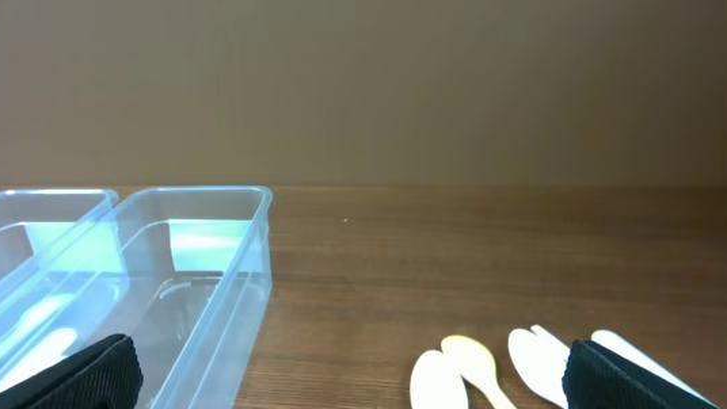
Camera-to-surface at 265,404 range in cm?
30.0 centimeters.

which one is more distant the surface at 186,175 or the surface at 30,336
The surface at 186,175.

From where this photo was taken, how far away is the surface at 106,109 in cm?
60.6 centimeters.

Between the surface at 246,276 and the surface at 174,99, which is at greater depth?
The surface at 174,99.

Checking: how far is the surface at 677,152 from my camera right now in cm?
57.4 centimeters.

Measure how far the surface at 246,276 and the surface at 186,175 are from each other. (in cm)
37.8 centimeters.

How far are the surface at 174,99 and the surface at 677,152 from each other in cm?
66.9 centimeters.

